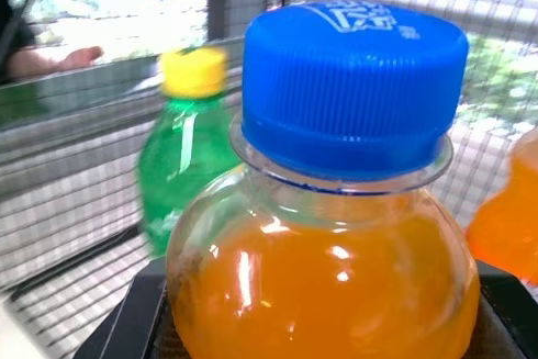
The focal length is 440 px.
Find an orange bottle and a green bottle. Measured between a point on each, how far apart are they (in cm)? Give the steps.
Orange bottle: at (323, 278), depth ≈ 6.3 cm
Green bottle: at (187, 152), depth ≈ 19.4 cm
Offset across the image ≈ 5.5 cm
Depth offset = 19.4 - 6.3 = 13.1 cm
Straight-line distance = √(offset across the image² + depth offset²) = √(5.5² + 13.1²) = 14.2 cm
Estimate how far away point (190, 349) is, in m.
0.072
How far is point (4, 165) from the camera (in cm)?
35.3
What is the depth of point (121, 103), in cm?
42.1
